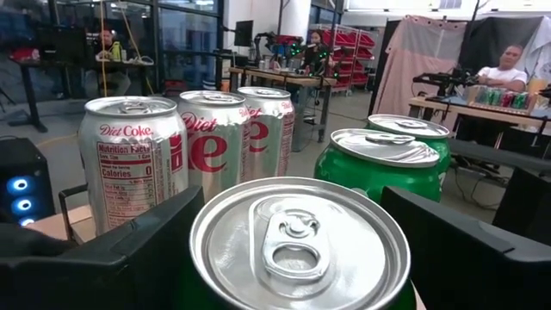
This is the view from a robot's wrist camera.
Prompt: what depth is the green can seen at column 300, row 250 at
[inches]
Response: 3.1 inches

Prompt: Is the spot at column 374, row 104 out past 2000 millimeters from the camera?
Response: yes

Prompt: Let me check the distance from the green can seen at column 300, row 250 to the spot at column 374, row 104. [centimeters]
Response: 461.4 centimeters

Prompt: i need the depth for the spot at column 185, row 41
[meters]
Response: 4.510 meters

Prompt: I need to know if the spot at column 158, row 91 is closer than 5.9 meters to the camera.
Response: yes

